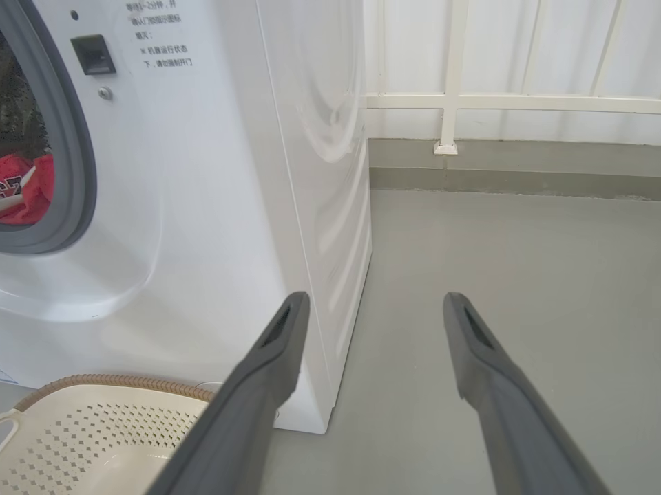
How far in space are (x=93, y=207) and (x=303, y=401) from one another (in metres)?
0.269

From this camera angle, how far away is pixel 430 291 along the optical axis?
0.618 m

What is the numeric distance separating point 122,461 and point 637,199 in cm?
116.9

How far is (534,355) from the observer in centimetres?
48.6

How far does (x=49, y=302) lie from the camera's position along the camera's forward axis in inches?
15.08

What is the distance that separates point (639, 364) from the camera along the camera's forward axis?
0.446 meters

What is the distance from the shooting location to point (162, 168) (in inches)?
8.77

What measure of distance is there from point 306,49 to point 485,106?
0.724 meters

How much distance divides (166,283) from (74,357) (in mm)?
233

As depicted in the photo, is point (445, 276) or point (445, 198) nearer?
point (445, 276)

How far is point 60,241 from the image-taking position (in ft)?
1.053

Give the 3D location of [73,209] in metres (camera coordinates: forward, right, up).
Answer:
(0.289, -0.210, 0.031)

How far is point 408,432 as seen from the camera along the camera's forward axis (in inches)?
16.78

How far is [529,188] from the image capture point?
2.792 feet

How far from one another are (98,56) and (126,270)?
183 mm

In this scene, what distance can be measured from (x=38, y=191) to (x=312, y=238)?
0.291 m

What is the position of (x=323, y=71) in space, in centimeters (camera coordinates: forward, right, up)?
(31.5, -0.7, 16.5)

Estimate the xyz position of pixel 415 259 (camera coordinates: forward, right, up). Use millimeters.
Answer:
(697, 175, -25)

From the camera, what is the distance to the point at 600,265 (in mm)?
613

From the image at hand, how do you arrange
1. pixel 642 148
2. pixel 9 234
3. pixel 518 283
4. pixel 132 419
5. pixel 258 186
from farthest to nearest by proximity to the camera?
pixel 642 148 → pixel 518 283 → pixel 132 419 → pixel 9 234 → pixel 258 186

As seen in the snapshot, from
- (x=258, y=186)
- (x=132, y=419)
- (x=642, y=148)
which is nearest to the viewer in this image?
(x=258, y=186)

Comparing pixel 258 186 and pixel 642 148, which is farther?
pixel 642 148
